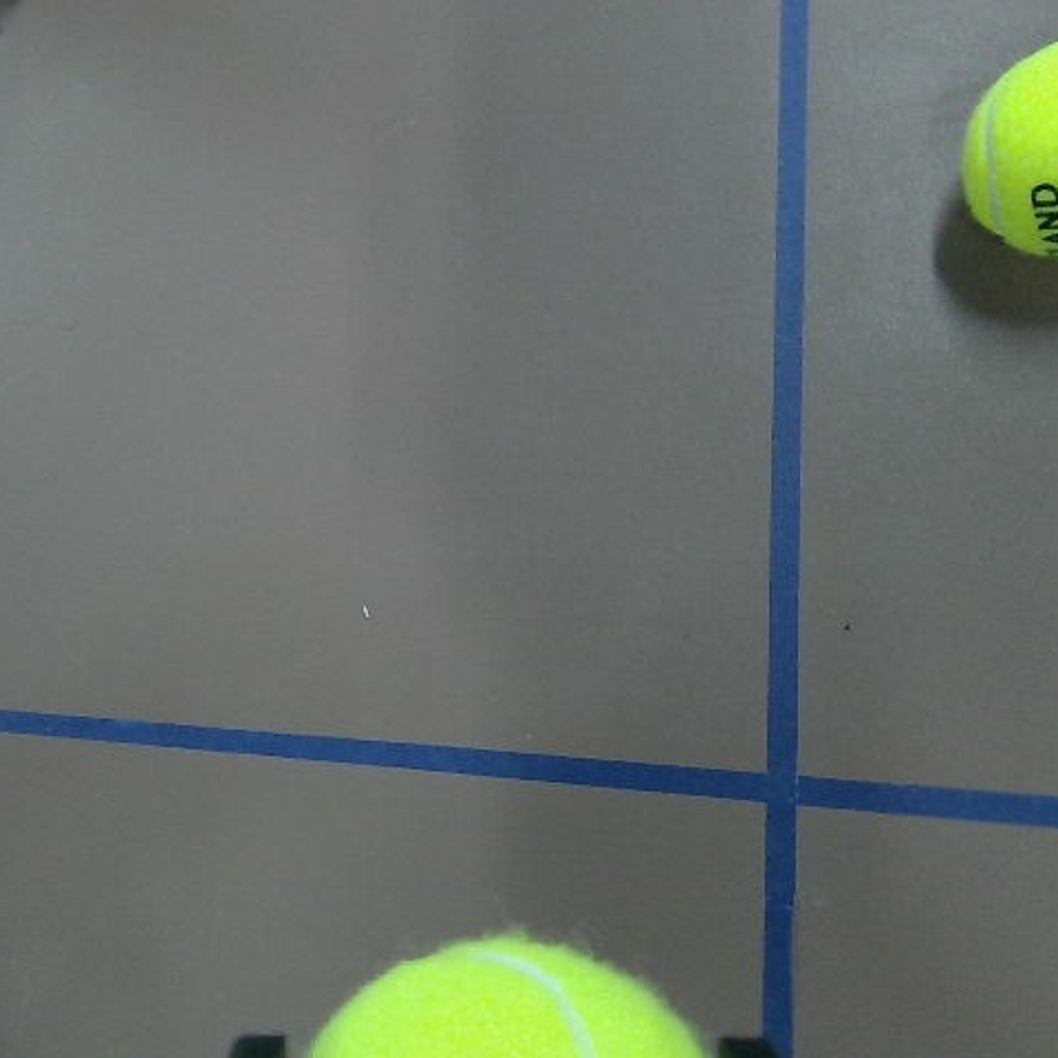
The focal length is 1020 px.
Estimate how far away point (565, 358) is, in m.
0.406
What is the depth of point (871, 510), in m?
0.360
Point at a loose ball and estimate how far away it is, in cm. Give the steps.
Location: (1043, 144)
Edges: (1040, 49), (1040, 256)
Size in pixels = 256 - 49 = 207 px
Physical size ≈ 6.3 cm
Distance from the camera = focal length * physical size / size in pixels = 1020 * 6.3 / 207 = 31.0 cm
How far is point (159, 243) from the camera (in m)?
0.479
